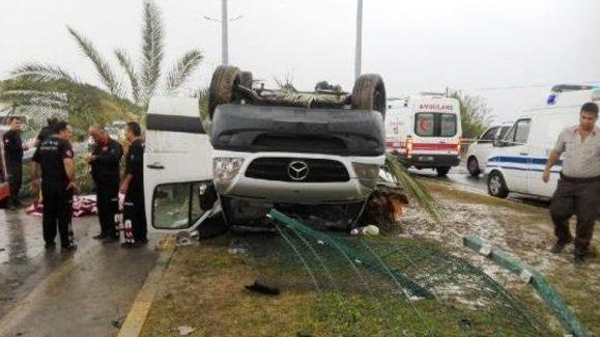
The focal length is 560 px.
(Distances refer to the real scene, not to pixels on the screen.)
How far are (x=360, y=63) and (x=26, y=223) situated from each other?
11.3 m

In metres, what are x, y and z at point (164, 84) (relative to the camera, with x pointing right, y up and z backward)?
(-3.35, 2.07, -13.91)

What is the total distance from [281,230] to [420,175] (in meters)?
14.2

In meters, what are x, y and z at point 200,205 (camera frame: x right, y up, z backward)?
(-1.18, -0.44, -6.67)

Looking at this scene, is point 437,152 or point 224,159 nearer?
point 224,159

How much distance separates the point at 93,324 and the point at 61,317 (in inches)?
14.4

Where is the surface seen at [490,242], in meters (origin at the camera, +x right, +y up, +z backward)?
(2.52, -0.97, -7.40)

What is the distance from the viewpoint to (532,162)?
34.9 feet

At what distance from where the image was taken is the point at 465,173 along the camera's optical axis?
19.0m

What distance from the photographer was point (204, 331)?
415cm

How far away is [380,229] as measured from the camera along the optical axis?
7.97m

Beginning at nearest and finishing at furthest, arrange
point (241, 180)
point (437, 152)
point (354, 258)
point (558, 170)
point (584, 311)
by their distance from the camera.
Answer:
1. point (354, 258)
2. point (584, 311)
3. point (241, 180)
4. point (558, 170)
5. point (437, 152)

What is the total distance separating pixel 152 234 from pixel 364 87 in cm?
370

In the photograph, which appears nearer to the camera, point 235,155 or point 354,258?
point 354,258

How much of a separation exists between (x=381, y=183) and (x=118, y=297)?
14.2ft

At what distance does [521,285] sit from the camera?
17.3 ft

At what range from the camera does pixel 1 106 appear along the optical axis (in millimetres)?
12383

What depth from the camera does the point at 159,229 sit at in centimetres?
658

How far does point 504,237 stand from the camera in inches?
300

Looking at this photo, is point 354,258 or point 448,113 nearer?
point 354,258

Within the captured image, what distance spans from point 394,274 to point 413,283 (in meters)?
0.27

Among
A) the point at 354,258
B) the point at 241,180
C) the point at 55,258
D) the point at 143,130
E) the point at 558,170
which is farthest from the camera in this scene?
the point at 143,130

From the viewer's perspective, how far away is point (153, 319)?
14.3 ft
